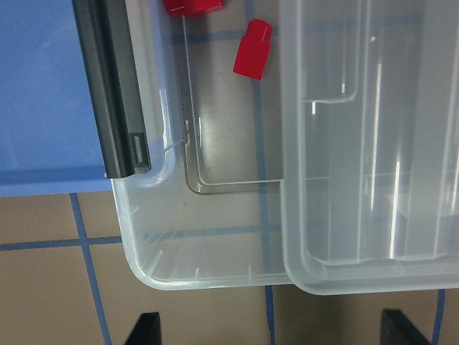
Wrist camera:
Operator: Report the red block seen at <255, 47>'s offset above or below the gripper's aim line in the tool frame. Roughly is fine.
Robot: up by 18 cm
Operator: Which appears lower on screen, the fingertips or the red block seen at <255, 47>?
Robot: the fingertips
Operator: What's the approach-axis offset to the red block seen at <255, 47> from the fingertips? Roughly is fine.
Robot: 23 cm
